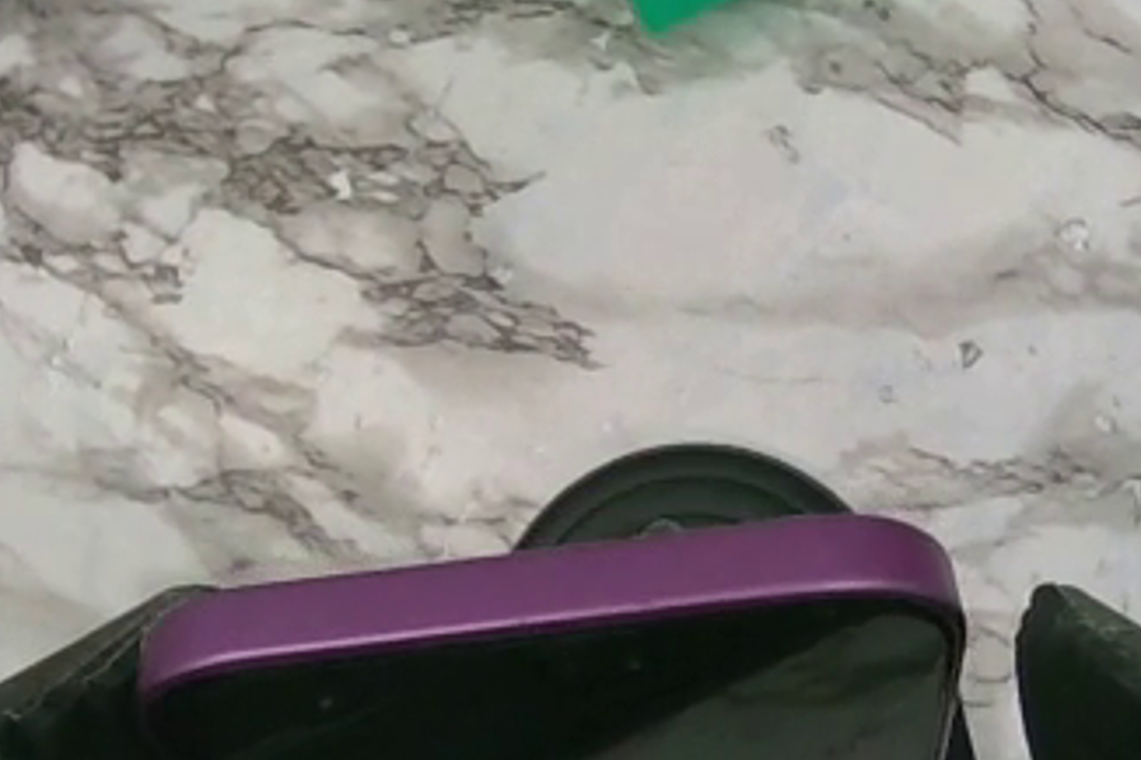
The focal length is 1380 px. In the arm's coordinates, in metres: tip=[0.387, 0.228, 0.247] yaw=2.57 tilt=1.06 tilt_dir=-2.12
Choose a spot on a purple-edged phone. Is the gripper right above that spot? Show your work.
Purple-edged phone: pixel (565, 747)
Where the gripper would land: (625, 620)
Offset right in the picture ≈ -0.004 m
Offset up in the picture ≈ -0.013 m
Picture right, in the arm's axes = (cos(yaw), sin(yaw)) = (cos(2.57), sin(2.57)) = (-0.841, 0.541)
Picture up, in the arm's axes = (-sin(yaw), cos(yaw)) = (-0.541, -0.841)
Move = offset right × picture right + offset up × picture up = -0.004 × (-0.841, 0.541) + (-0.013) × (-0.541, -0.841) = (0.010, 0.009) m
Target = tip + move = (0.387, 0.228) + (0.010, 0.009) = (0.397, 0.237) m
Distance to move = √(0.010² + 0.009²) = 0.013 m
Lined up (within 0.02 m)? 0.013 < 0.02, so yes
